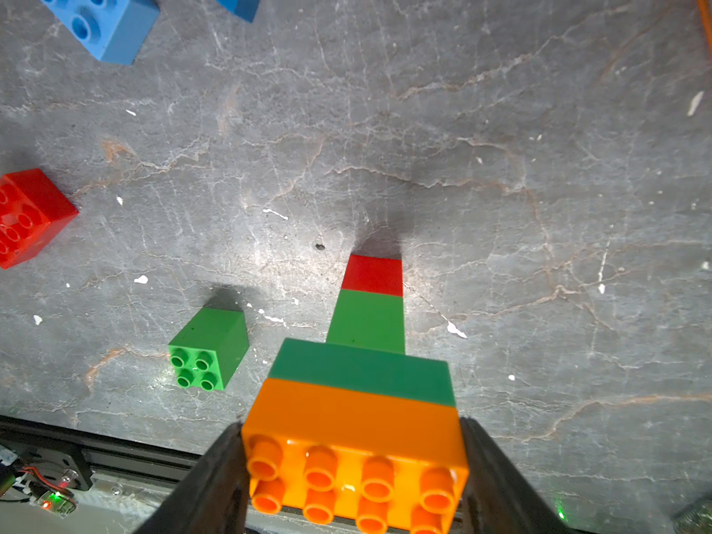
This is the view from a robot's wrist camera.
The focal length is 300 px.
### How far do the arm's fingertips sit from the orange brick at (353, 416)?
Something like 1.1 cm.

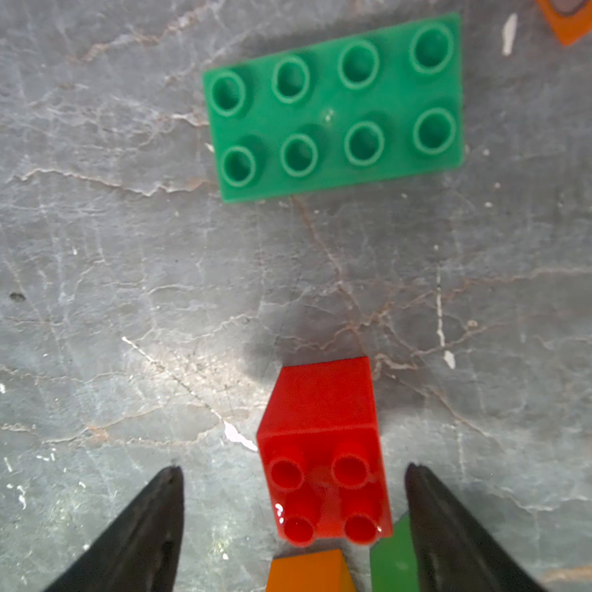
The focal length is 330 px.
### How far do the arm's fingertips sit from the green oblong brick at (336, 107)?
Something like 9.6 cm.

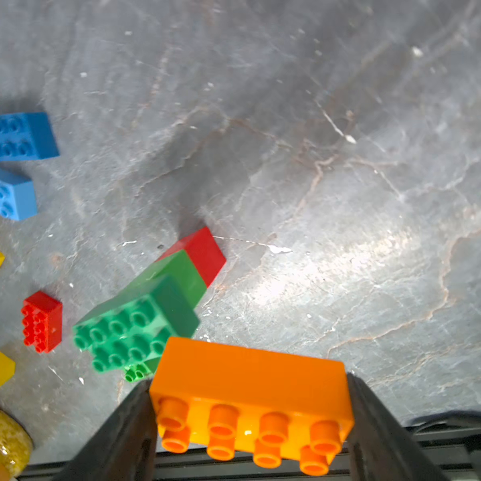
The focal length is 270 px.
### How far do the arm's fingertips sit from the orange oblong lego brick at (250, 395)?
Something like 1.2 cm.

